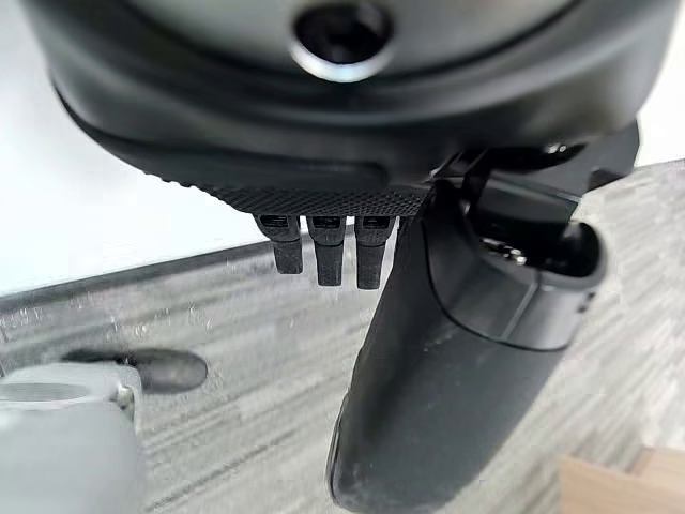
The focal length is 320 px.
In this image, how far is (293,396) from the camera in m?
0.602

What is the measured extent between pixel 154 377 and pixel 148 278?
0.150 meters

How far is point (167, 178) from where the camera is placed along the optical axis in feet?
0.203

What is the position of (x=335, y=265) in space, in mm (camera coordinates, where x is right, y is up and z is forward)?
(-11, 2, 161)

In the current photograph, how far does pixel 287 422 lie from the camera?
59.8cm

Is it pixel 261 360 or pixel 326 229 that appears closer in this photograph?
pixel 326 229

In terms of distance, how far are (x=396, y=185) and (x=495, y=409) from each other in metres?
0.050

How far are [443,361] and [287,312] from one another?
55.2cm

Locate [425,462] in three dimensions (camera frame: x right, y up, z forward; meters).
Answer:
(0.016, -0.046, 0.078)

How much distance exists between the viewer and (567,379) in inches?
40.13

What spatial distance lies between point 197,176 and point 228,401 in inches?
22.77

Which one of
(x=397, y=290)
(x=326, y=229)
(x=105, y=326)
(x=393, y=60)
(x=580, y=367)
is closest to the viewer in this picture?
(x=393, y=60)

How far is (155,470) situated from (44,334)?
258 mm

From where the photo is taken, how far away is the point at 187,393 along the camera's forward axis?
520 millimetres

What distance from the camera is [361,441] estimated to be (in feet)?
0.276

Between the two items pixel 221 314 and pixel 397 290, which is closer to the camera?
pixel 397 290

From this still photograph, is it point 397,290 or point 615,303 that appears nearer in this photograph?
point 397,290

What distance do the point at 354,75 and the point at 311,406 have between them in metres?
0.648

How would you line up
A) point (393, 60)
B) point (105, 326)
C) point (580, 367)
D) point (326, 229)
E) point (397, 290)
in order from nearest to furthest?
point (393, 60), point (397, 290), point (326, 229), point (105, 326), point (580, 367)

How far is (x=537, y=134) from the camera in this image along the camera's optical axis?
51 millimetres

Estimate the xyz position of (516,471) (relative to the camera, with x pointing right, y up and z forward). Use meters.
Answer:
(0.441, -0.567, 0.910)

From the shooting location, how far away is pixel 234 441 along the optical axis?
0.558m

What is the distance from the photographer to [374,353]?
7.9 cm
